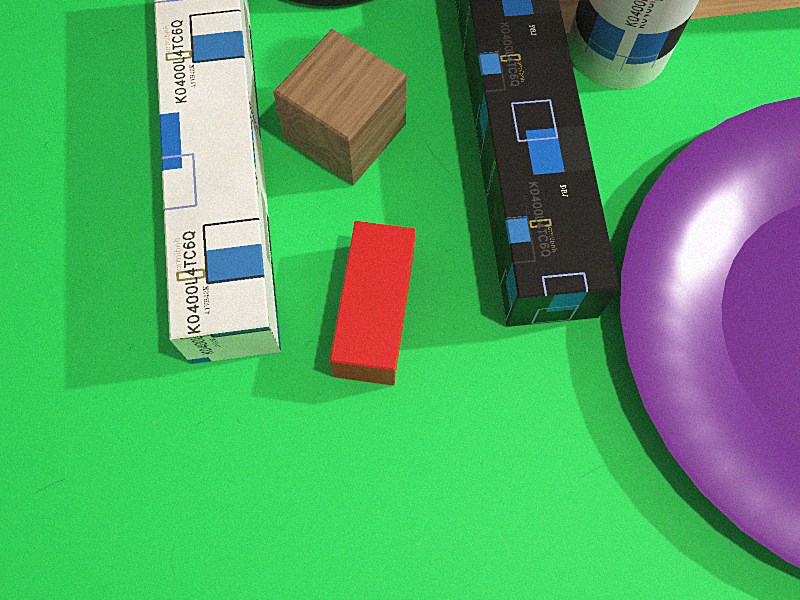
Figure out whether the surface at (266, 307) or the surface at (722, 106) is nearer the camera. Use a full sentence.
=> For the surface at (722, 106) versus the surface at (266, 307), closer to the camera is the surface at (266, 307).
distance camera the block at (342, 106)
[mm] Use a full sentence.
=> The block at (342, 106) has a depth from the camera of 358 mm.
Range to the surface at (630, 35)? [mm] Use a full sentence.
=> From the look of it, the surface at (630, 35) is 374 mm from the camera.
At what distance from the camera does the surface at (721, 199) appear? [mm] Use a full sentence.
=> Relative to the camera, the surface at (721, 199) sits at a depth of 379 mm.
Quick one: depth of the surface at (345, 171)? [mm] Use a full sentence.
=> The estimated depth of the surface at (345, 171) from the camera is 384 mm.
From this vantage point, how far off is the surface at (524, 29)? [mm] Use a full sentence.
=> The depth of the surface at (524, 29) is 377 mm.
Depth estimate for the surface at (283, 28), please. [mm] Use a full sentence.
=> In camera coordinates, the surface at (283, 28) has a depth of 425 mm.
